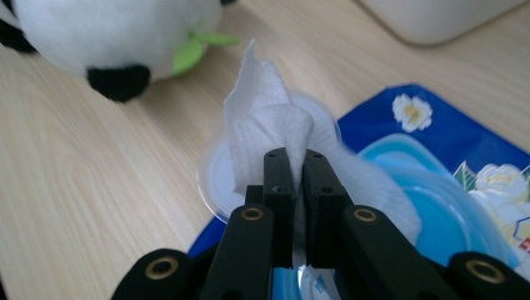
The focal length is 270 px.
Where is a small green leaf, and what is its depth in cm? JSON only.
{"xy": [186, 59], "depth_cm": 18.3}
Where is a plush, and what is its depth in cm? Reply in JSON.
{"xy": [125, 43], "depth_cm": 15.8}
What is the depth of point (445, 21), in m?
0.20
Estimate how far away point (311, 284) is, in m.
0.13
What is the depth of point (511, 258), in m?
0.11
